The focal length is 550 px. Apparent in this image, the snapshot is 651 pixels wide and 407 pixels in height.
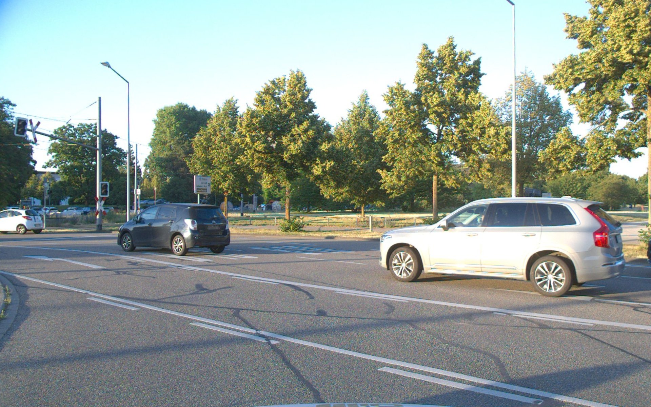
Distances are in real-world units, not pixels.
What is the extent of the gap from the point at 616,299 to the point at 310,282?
18.7 feet

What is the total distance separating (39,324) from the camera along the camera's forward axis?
6965mm

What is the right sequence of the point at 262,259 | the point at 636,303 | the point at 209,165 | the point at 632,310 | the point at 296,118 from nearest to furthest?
the point at 632,310 → the point at 636,303 → the point at 262,259 → the point at 296,118 → the point at 209,165

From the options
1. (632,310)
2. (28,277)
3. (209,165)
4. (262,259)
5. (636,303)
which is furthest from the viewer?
(209,165)

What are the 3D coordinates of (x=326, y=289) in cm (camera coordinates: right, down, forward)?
(-9, 159, 1029)

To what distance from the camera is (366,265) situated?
1496 cm

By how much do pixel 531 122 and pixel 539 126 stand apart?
1.80ft

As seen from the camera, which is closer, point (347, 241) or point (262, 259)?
point (262, 259)

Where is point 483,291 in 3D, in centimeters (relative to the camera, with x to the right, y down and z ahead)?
(290, 164, 1041)

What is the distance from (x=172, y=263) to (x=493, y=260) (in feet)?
28.4

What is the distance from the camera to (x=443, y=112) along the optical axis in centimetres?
2928

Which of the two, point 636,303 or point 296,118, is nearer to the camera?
point 636,303

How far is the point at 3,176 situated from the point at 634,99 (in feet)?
189

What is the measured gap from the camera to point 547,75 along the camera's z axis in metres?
21.5

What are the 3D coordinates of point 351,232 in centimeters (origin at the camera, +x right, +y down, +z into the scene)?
(118, 181, 3202)

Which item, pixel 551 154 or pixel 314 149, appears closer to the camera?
pixel 551 154

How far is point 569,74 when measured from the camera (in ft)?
66.0

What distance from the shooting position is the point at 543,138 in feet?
100.0

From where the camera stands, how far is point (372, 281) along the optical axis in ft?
37.8

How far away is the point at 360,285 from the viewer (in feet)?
35.9

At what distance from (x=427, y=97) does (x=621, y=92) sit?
848 cm

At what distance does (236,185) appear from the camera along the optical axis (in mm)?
44518

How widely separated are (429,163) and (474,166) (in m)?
2.30
